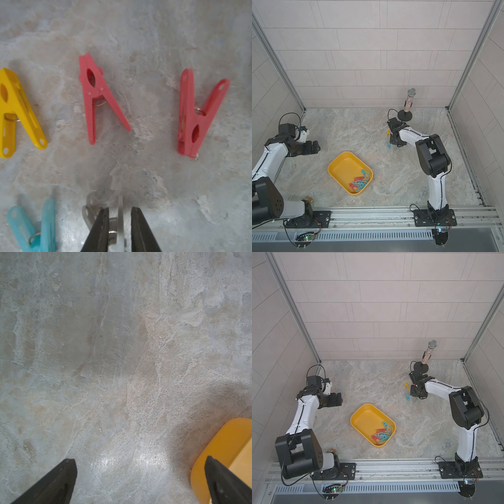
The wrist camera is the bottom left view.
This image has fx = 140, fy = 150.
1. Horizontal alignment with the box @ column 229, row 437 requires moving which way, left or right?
right
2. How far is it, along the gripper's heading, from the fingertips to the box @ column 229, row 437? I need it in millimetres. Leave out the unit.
78
